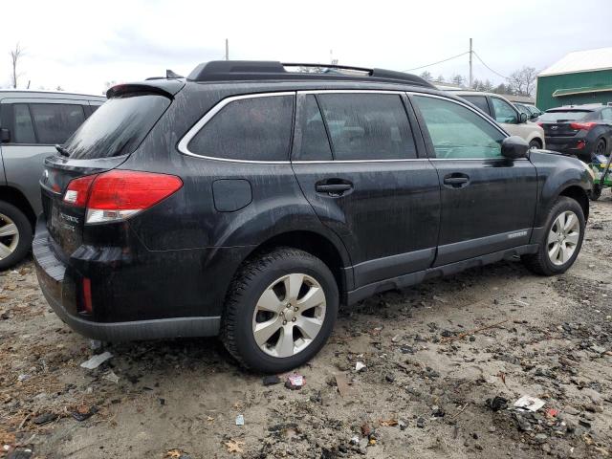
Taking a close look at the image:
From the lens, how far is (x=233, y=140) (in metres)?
2.78

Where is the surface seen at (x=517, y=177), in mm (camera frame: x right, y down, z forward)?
(1808, -445, 4227)

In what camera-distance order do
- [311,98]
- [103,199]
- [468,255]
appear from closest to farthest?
[103,199] < [311,98] < [468,255]

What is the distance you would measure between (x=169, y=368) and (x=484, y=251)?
2.63m

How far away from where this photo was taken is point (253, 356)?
285cm

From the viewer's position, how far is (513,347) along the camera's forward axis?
346 centimetres

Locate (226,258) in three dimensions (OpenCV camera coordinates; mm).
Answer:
(-430, 157, 2664)

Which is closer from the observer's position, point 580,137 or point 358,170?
point 358,170

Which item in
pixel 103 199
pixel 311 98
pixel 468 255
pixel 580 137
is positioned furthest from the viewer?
pixel 580 137

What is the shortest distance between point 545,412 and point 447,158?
1.90 metres

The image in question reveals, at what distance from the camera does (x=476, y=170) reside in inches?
154

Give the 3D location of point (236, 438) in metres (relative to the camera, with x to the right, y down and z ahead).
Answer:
(-0.35, 1.04, 2.46)

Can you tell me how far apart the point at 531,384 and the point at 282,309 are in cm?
155

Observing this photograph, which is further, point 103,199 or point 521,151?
point 521,151

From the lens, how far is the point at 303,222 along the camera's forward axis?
2.92 m

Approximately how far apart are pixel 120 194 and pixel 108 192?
63 mm

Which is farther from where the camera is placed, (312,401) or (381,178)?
(381,178)

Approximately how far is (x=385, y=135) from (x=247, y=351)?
1.74 m

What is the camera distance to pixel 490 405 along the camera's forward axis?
8.92 feet

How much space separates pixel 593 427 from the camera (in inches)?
101

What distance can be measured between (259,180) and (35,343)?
207cm

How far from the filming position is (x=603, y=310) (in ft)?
13.5

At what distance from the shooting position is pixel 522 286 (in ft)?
15.3
